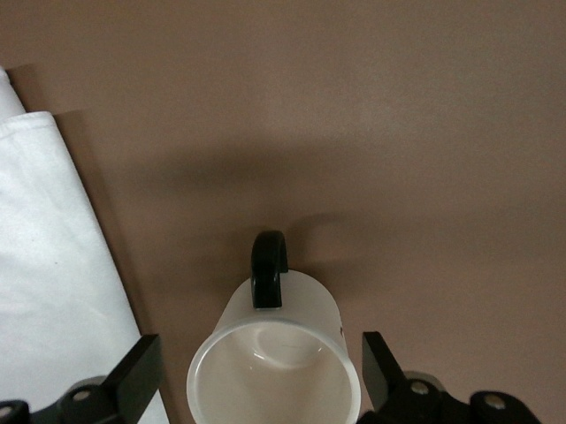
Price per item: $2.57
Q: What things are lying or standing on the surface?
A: A mug and a white cloth
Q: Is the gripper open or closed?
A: The gripper is open.
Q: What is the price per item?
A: $2.57
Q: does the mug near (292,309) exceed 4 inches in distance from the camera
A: Yes.
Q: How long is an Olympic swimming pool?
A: 50 metres
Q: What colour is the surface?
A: The surface is brown.
